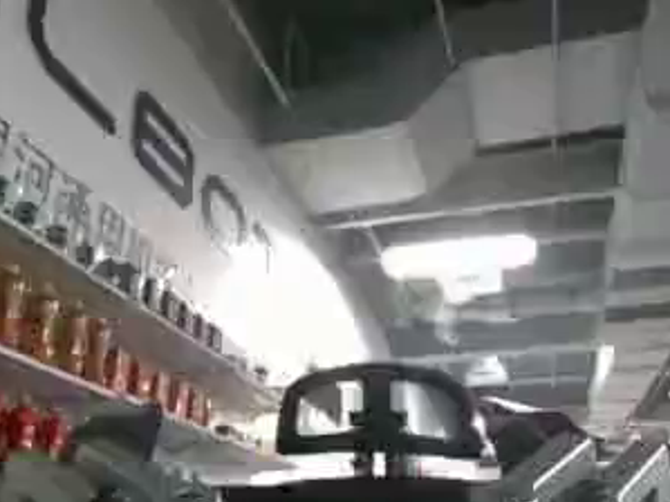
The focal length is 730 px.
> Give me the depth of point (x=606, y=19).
302 centimetres
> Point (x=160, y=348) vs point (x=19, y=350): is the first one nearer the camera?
no
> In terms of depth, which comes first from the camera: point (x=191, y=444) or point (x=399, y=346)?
point (x=191, y=444)
